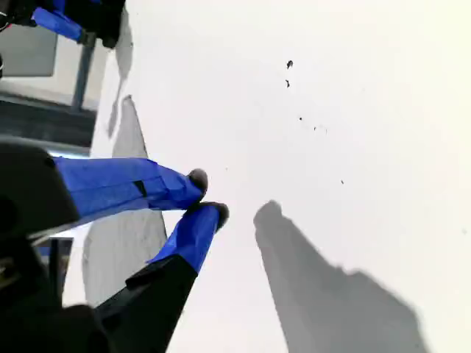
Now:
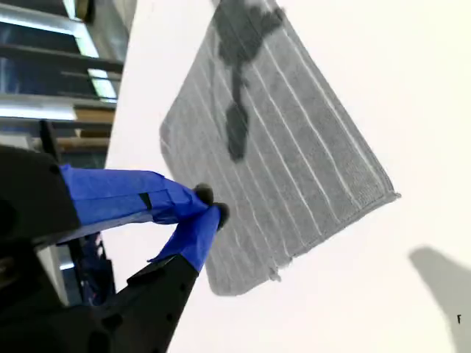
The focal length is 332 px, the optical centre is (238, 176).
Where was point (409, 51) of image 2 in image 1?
[181, 155]
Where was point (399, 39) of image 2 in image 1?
[178, 145]
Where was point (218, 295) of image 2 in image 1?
out of view
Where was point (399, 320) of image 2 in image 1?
out of view
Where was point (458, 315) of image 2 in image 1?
out of view
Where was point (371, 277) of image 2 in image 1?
out of view
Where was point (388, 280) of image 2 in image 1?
out of view
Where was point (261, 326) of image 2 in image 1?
out of view
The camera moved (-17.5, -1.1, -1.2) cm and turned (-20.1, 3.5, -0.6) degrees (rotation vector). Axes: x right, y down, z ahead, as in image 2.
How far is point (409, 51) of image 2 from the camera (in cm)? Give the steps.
Match in image 1: (181, 155)
Lens distortion: small
With the camera's turn undone = (181, 155) rotated by (20.1, -3.5, 0.6) degrees = (154, 28)
Disparity in x = 154 − 409 = -255 px
Pixels from centre = 154 − 238 = -84 px
Depth = (focal length × move right − pixels from centre × move ahead) / disparity = (332 × (-17.5) − (-84) × (-1.2)) / (-255) = (-5810 − 100.8) / (-255) = -5910.8 / (-255) = 23.2 cm
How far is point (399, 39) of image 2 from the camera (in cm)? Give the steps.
Match in image 1: (178, 145)
Lens distortion: small
With the camera's turn undone = (178, 145) rotated by (20.1, -3.5, 0.6) degrees = (150, 16)
Disparity in x = 150 − 399 = -249 px
Pixels from centre = 150 − 238 = -88 px
Depth = (focal length × move right − pixels from centre × move ahead) / disparity = (332 × (-17.5) − (-88) × (-1.2)) / (-249) = (-5810 − 105.6) / (-249) = -5915.6 / (-249) = 23.8 cm
